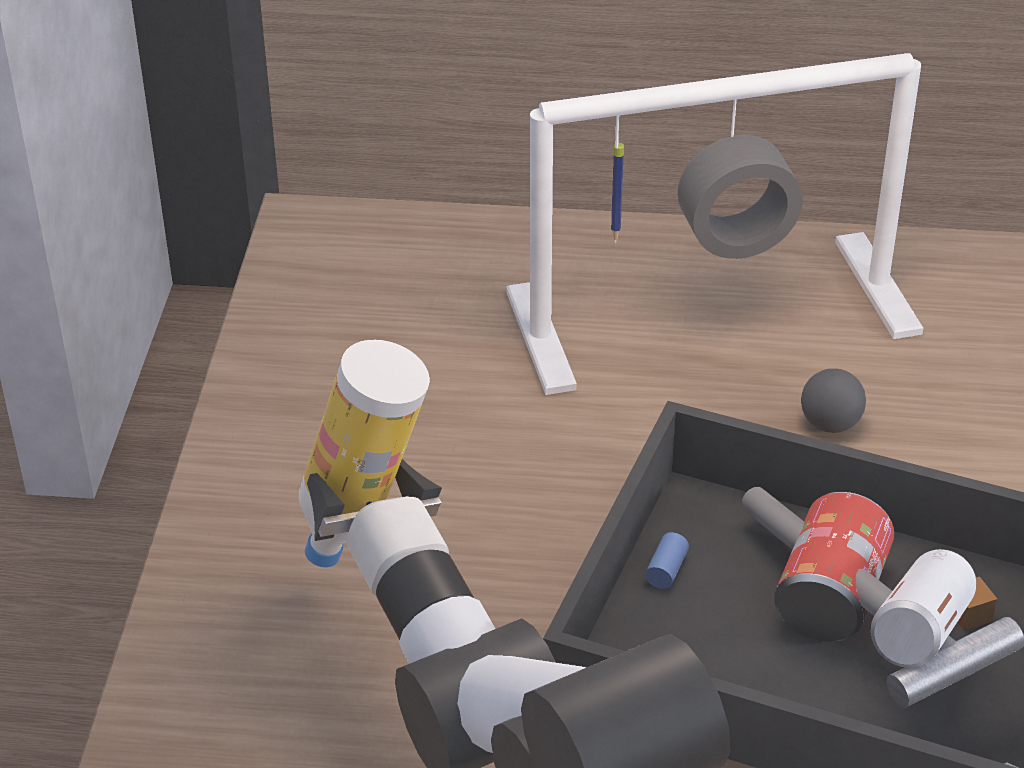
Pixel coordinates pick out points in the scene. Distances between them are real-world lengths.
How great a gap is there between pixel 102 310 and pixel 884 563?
1370 mm

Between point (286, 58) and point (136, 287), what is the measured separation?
843mm

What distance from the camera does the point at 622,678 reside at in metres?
1.211

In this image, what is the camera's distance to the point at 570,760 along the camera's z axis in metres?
1.196

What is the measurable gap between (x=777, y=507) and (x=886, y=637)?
0.221 metres

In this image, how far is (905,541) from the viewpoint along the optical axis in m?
1.726

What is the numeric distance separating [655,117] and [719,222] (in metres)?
1.564

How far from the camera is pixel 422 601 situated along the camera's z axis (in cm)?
147.6

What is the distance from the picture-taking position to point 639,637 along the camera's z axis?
1644 mm

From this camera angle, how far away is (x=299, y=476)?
1796 mm

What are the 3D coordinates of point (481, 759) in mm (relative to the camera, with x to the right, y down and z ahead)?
(-22, 267, 1425)

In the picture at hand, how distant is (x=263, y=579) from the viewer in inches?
66.93

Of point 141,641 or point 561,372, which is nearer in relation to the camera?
point 141,641

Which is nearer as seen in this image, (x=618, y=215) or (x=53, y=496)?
(x=618, y=215)

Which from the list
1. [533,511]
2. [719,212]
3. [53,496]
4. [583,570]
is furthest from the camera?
[719,212]

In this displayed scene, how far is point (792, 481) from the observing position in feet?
5.725

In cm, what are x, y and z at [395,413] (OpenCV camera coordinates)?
(-8.8, 2.2, 150.8)
